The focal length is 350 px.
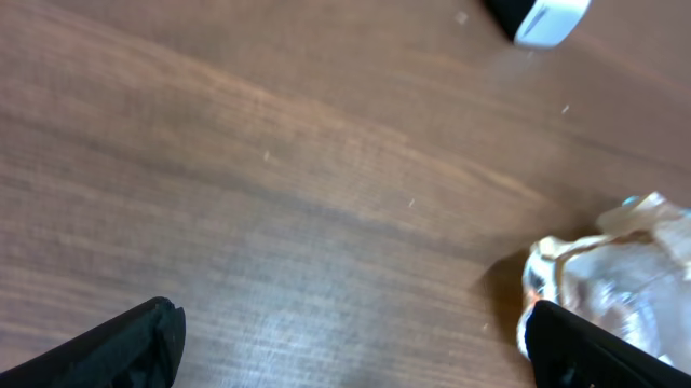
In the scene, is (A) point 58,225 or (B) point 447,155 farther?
(B) point 447,155

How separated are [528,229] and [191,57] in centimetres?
24.4

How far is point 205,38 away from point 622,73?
21.49 inches

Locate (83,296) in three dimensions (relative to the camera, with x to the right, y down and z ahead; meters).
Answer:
(-0.097, 0.038, 0.129)

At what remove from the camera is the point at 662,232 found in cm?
22.2

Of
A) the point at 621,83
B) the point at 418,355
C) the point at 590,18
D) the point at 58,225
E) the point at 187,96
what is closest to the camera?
the point at 58,225

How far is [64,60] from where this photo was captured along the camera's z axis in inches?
6.78

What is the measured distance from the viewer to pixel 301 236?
175 millimetres

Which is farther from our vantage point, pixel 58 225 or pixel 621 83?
pixel 621 83

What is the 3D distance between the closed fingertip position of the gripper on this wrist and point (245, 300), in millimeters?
70

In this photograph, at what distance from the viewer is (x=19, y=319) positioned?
0.390ft

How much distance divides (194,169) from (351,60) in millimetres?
148

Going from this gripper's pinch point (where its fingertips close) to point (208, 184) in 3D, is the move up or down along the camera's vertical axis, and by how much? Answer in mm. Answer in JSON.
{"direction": "up", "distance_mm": 39}

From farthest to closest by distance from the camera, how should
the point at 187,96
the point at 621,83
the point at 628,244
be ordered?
the point at 621,83 → the point at 628,244 → the point at 187,96

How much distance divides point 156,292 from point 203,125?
0.09 meters

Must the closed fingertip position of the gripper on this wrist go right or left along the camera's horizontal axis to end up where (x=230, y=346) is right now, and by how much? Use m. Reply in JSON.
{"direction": "left", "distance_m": 0.045}

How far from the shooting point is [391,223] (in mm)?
199

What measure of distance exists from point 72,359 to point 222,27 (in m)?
0.22

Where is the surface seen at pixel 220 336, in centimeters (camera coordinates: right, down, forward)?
(-5.0, 5.7, 13.9)

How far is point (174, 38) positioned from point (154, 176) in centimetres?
9.7

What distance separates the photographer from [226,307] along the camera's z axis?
0.14 m

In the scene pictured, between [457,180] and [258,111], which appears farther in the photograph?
[457,180]

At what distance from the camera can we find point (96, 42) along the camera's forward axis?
0.18 metres

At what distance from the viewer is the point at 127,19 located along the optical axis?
0.657 ft

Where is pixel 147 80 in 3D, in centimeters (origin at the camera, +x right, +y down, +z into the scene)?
(-10.6, -6.1, 18.5)

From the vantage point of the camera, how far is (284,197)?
0.18 meters

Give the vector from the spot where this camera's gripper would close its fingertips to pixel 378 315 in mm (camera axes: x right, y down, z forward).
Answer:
(16, 24, 74)
